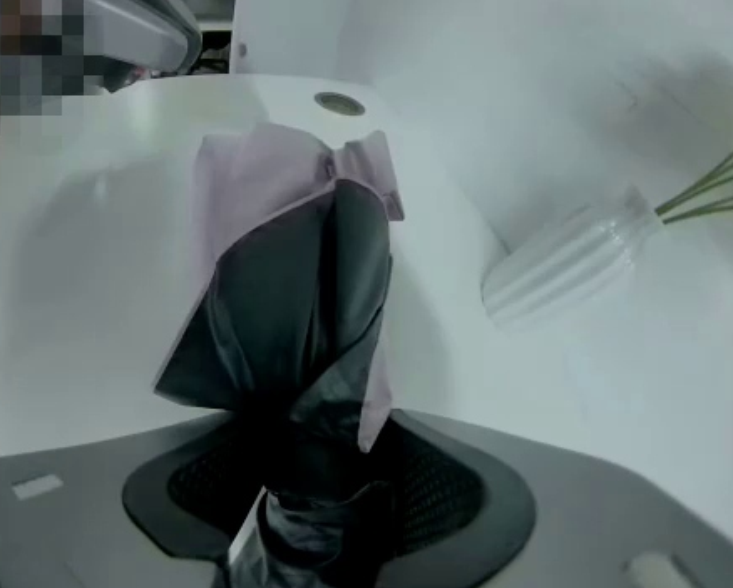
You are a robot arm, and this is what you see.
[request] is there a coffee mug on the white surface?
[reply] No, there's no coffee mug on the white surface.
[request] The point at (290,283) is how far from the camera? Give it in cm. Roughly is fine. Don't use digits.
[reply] nine centimetres
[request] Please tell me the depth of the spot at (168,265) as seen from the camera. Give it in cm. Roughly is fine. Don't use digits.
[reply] twelve centimetres
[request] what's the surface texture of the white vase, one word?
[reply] Ribbed
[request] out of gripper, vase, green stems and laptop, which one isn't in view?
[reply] Laptop
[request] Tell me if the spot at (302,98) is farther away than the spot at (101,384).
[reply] yes
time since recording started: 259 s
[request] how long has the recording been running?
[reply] The recording has been running for 259 s.
